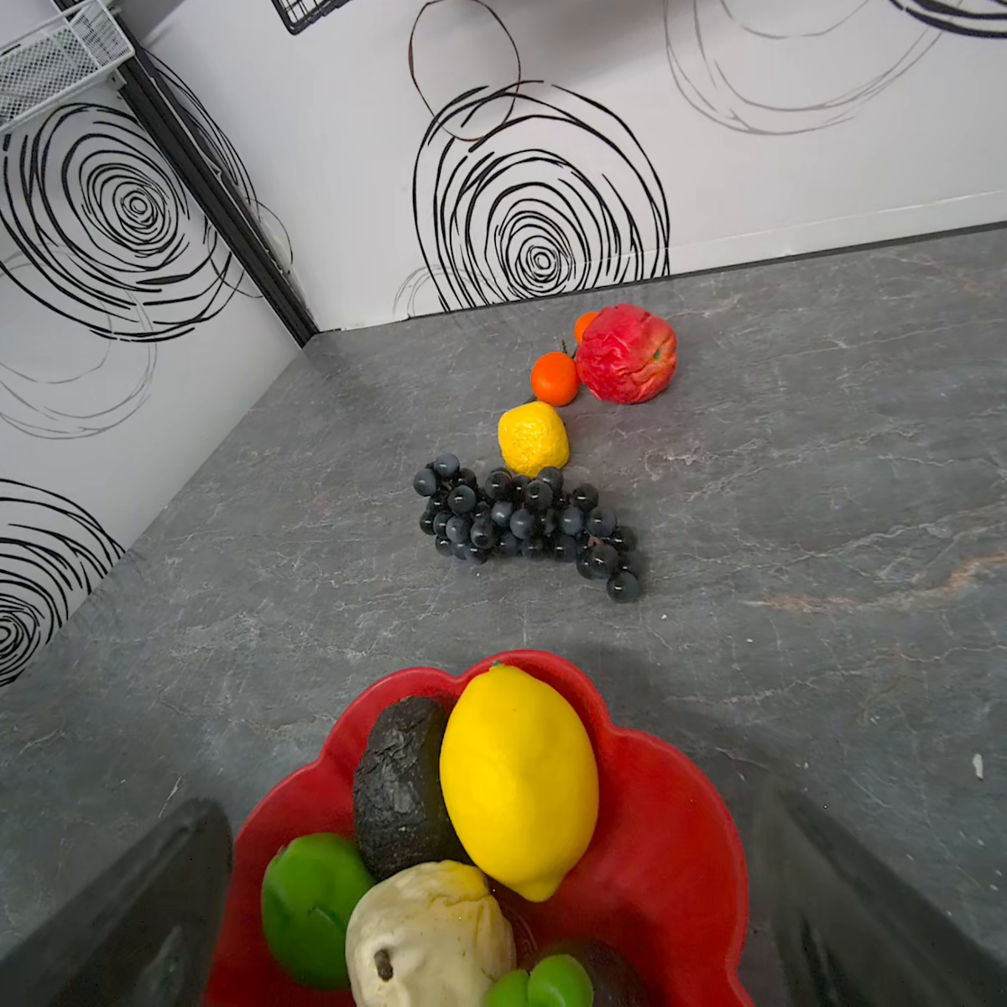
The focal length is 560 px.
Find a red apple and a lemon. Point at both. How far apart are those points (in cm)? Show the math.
Red apple: at (628, 341), depth: about 41.3 cm
Lemon: at (517, 746), depth: about 23.7 cm
Gap across the image: about 22.5 cm
Depth gap = 41.3 - 23.7 = 17.6 cm
Straight-line distance = sqrt(gap across the image^2 + depth gap^2) = sqrt(22.5^2 + 17.6^2) = 28.6 cm
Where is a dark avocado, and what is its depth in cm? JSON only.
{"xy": [399, 809], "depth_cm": 25.7}
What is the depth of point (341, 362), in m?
0.756
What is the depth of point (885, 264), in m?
0.440
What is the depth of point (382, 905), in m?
0.217
